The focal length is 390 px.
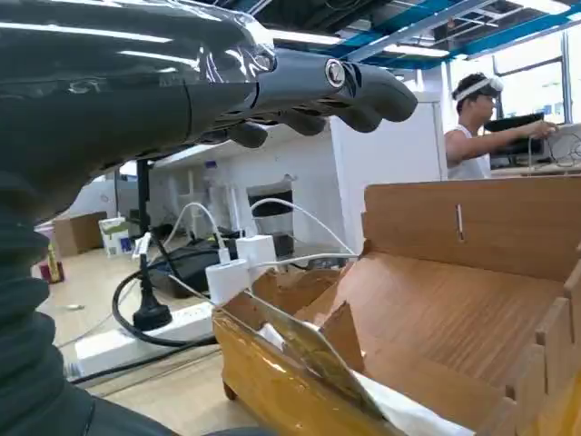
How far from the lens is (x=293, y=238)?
73.8cm

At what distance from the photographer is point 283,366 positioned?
0.634 feet

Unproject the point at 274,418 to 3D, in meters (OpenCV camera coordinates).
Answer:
(-0.008, 0.110, 0.212)

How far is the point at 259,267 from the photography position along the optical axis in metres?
0.414

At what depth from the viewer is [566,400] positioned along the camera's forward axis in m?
0.140

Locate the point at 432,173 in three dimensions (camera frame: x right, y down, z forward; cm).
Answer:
(20.3, -6.3, 54.2)

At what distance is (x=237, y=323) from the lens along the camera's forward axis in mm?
242

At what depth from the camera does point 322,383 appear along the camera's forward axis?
16.7 cm

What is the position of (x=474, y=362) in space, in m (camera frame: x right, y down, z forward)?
(0.093, 0.073, 0.189)

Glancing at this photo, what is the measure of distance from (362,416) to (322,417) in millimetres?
28

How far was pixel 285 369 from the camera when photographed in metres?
0.191

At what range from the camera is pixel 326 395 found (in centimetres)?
16.1

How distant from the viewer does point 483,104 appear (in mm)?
1952
